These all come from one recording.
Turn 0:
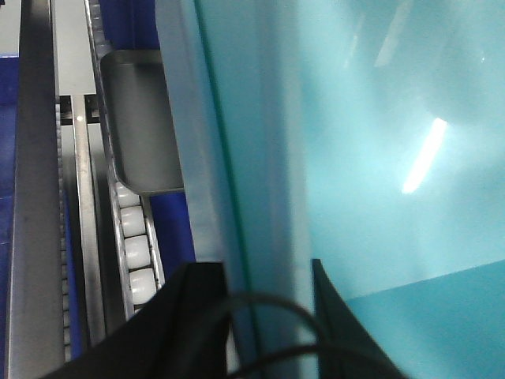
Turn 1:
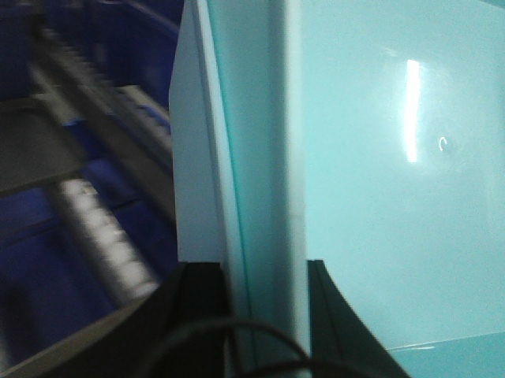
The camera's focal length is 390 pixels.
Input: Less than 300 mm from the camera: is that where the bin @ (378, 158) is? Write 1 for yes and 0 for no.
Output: 1
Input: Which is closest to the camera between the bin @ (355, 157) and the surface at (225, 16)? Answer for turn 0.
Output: The surface at (225, 16).
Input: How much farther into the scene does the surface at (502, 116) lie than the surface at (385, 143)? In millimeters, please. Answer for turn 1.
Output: About 50 mm.
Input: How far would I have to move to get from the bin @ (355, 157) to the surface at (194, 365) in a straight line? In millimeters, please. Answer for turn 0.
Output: About 153 mm.
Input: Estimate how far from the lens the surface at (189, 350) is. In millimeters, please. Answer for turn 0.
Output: About 75 mm.
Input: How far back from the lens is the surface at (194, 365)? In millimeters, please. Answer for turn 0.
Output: About 73 mm.
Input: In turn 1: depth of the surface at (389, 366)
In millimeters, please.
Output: About 66 mm.
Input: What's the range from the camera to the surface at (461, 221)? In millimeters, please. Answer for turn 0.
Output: About 231 mm.
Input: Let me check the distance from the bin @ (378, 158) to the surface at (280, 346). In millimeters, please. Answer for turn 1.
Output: About 150 mm.
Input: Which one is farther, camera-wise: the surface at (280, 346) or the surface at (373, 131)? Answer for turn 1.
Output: The surface at (373, 131).
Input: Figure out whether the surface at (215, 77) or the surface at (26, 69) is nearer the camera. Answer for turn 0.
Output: The surface at (215, 77).
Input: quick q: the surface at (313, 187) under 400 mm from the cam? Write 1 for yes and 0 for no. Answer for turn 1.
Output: 1
